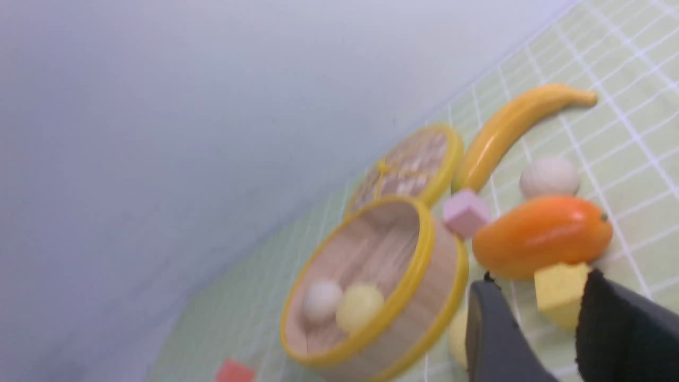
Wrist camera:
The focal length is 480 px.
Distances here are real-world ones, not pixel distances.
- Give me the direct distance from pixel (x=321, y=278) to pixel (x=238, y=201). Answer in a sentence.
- That's roughly 34.6 cm.
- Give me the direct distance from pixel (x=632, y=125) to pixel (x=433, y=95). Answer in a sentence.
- That's roughly 36.9 cm.
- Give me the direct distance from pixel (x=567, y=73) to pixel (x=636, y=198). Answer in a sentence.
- That's roughly 21.1 cm.
